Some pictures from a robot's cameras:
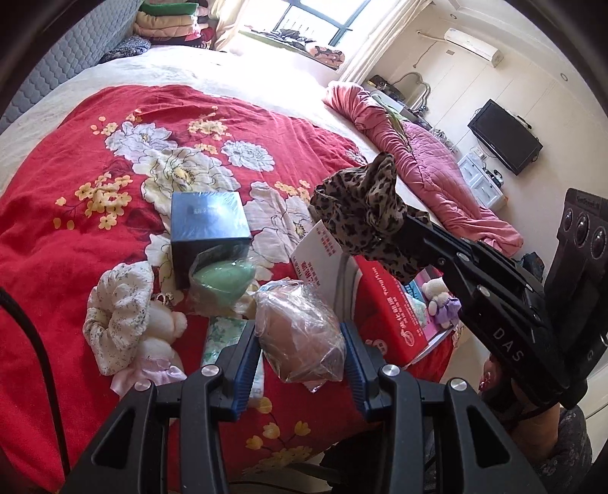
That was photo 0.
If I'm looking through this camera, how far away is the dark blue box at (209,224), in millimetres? The dark blue box at (209,224) appears at a camera distance of 198 mm.
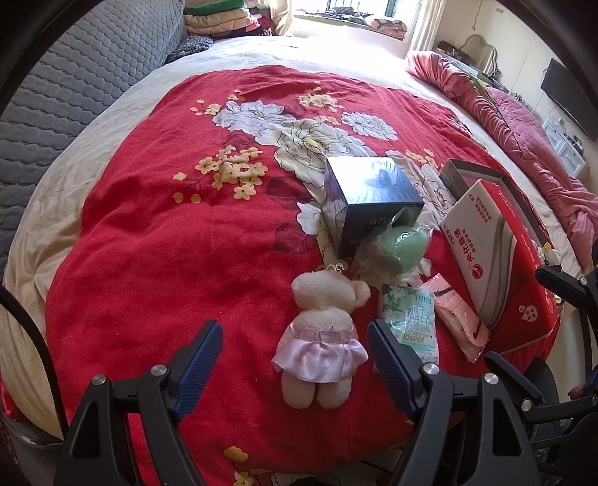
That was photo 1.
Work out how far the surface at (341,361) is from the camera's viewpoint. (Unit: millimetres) The surface at (341,361) lies at roughly 138 mm from the camera.
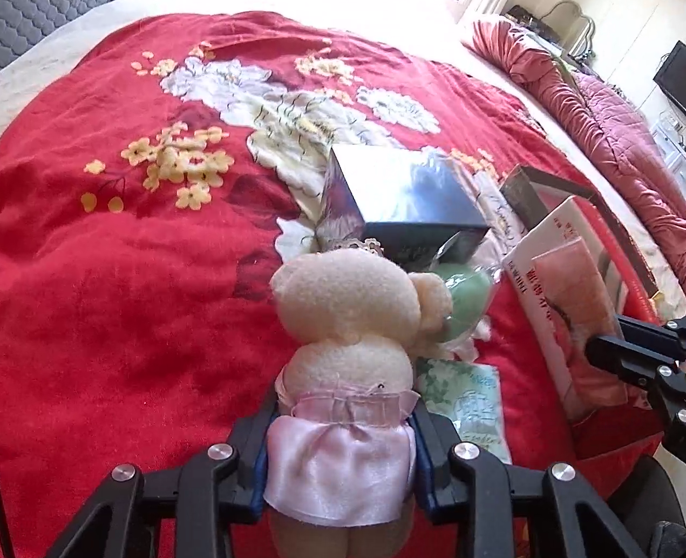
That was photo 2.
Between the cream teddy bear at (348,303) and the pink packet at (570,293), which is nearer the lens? Weighing the pink packet at (570,293) against the cream teddy bear at (348,303) for camera distance, the nearer is the cream teddy bear.
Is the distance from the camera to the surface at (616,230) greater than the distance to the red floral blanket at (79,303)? Yes
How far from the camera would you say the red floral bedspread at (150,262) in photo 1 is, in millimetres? The camera's distance to the red floral bedspread at (150,262) in photo 1 comes out to 177 mm.
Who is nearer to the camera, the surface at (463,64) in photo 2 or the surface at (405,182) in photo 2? Checking the surface at (463,64) in photo 2 against the surface at (405,182) in photo 2, the one with less depth is the surface at (405,182) in photo 2.
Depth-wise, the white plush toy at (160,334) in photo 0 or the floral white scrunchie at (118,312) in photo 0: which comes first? Between the floral white scrunchie at (118,312) in photo 0 and the white plush toy at (160,334) in photo 0, the nearer to the camera turns out to be the floral white scrunchie.
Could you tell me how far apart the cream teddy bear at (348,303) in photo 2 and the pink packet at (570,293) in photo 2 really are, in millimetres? The distance of the cream teddy bear at (348,303) in photo 2 from the pink packet at (570,293) in photo 2 is about 130 mm.
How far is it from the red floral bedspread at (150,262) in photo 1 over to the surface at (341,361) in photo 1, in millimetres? In the real scene, the red floral bedspread at (150,262) in photo 1 and the surface at (341,361) in photo 1 are separated by 178 mm, point to point.
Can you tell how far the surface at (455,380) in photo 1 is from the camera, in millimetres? The z-distance from the camera to the surface at (455,380) in photo 1 is 65 mm.
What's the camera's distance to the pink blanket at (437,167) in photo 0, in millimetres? In camera coordinates, the pink blanket at (437,167) in photo 0 has a depth of 808 mm.
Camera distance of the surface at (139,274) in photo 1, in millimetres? The camera's distance to the surface at (139,274) in photo 1 comes out to 170 mm.
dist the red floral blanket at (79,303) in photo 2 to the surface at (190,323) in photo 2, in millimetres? Measured in 3D, the distance from the red floral blanket at (79,303) in photo 2 to the surface at (190,323) in photo 2 is 64 mm.
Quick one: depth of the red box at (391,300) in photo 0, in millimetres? The red box at (391,300) in photo 0 appears at a camera distance of 220 mm.
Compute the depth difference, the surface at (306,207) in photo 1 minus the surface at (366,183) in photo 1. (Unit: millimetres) The range offset of the surface at (306,207) in photo 1 beyond the surface at (366,183) in photo 1 is 68 mm.
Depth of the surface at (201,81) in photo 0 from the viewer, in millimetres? The surface at (201,81) in photo 0 sits 555 mm from the camera.
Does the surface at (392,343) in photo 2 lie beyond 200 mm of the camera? No
